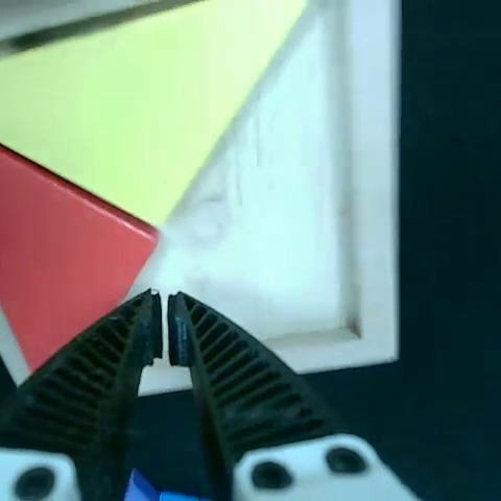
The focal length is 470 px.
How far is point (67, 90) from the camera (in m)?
0.115
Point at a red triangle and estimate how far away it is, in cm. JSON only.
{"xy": [62, 255], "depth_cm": 13.5}
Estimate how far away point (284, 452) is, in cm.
7.7
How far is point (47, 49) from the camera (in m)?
0.111
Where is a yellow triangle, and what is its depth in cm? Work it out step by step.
Position in the image: (122, 109)
Endpoints: (103, 32), (158, 224)
Apparent span = sqrt((158 - 103)**2 + (224 - 32)**2) = 200 px
Real span ~ 5.0 cm
Depth = focal length * real span / apparent span = 470 * 5.0 / 200 = 11.8 cm
